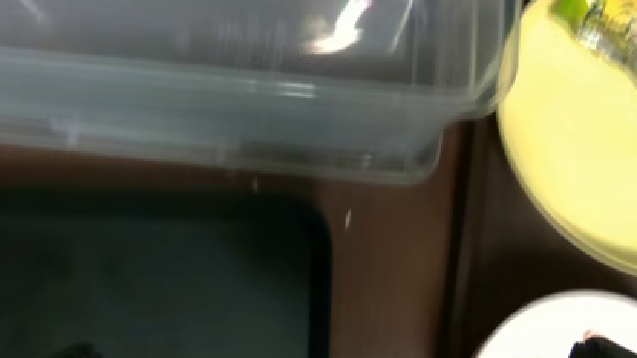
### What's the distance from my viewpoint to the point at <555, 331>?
The camera is 23.9 centimeters from the point at <555, 331>.

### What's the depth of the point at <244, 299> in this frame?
Roughly 26.1 centimeters from the viewpoint.

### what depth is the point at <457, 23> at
Depth: 24.8 centimeters.

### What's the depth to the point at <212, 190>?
I'd estimate 27.5 centimeters.

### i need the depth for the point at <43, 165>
It's roughly 27.9 centimeters from the lens.

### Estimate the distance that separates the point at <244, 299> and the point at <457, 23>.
The distance is about 17.8 centimeters.

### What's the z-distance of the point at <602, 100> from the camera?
28.5 centimeters, roughly.

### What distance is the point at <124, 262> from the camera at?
About 26.6 centimeters.

